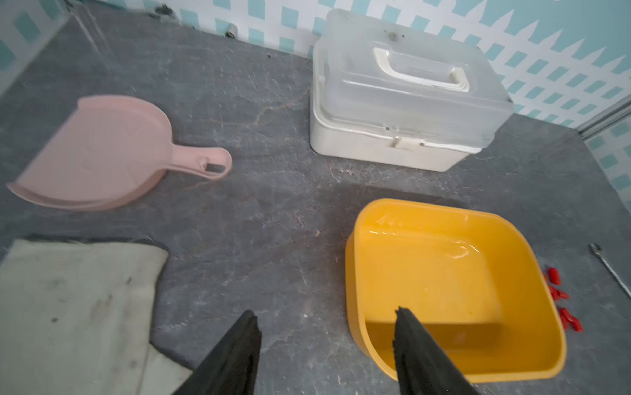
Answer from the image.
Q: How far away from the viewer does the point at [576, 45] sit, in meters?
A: 0.450 meters
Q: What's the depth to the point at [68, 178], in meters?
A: 0.256 meters
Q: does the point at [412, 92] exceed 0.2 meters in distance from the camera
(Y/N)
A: Y
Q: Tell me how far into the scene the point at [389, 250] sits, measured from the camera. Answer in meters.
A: 0.307 meters
